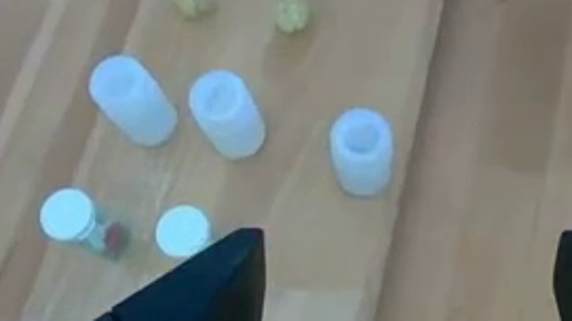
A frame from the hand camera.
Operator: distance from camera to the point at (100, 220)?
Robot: 37.2 centimeters.
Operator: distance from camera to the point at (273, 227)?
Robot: 40.3 centimeters.
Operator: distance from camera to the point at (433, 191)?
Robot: 44.1 centimeters.
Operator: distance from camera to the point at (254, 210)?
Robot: 40.8 centimeters.
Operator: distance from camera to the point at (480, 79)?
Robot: 46.2 centimeters.
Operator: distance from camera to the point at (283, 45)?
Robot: 44.0 centimeters.
